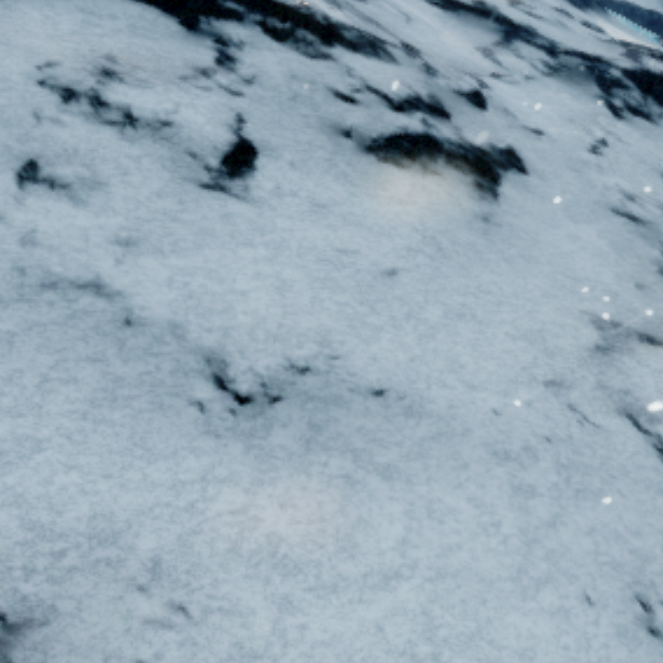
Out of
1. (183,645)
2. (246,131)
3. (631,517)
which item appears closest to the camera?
(183,645)

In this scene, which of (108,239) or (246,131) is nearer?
(108,239)

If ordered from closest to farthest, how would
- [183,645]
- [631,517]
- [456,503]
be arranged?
[183,645] < [456,503] < [631,517]

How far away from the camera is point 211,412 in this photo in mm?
3701

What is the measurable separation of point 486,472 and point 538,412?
798 millimetres

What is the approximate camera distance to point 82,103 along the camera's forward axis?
536 centimetres

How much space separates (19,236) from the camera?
4.10m

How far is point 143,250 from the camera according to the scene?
442 centimetres

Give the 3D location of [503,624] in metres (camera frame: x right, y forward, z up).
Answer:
(0.79, 3.39, -1.34)

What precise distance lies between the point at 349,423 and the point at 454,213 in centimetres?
335

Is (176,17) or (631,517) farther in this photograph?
(176,17)

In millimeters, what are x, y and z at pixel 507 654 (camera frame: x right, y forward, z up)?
(782, 3271, -1426)

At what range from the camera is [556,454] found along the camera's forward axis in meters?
4.48

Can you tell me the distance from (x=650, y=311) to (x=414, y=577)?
4.45m

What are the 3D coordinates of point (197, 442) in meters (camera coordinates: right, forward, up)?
(-0.62, 3.53, -0.52)

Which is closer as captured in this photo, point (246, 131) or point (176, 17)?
point (246, 131)

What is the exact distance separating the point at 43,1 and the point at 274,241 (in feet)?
11.6

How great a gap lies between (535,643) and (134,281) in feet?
9.07

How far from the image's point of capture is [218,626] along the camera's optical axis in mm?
2835

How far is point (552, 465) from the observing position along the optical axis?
4.38 m

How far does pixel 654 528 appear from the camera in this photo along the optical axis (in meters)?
4.25

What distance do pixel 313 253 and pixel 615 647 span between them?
3018 millimetres

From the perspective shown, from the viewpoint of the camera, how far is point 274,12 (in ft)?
26.2
